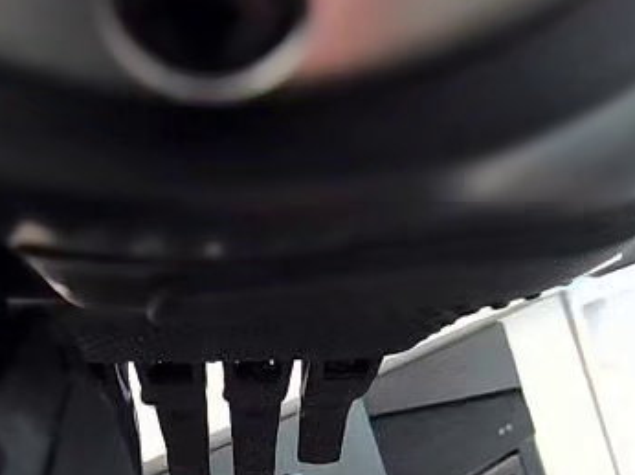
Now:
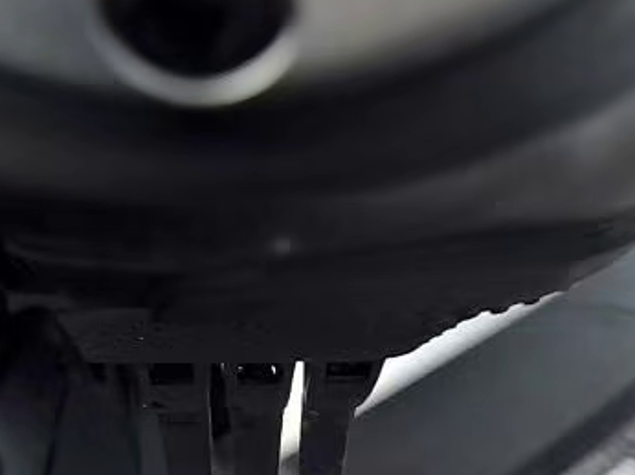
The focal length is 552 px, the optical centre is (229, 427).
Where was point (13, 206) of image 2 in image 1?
on the gripper
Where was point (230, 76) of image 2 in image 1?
moved
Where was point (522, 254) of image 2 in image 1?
on the gripper
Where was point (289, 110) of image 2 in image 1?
on the gripper
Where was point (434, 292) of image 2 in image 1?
on the gripper
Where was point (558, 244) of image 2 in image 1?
on the gripper
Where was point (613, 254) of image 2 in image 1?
on the gripper
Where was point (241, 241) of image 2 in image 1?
on the gripper
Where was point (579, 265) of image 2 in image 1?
on the gripper
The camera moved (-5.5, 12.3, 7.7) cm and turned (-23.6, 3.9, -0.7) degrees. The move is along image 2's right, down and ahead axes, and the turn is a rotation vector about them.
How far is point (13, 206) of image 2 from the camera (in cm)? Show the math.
Match in image 1: it moves with the camera, so can't triangulate
Depth ≈ 5.1 cm
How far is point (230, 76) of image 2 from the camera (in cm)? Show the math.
Match in image 1: it moved, so can't triangulate
Depth ≈ 4.4 cm
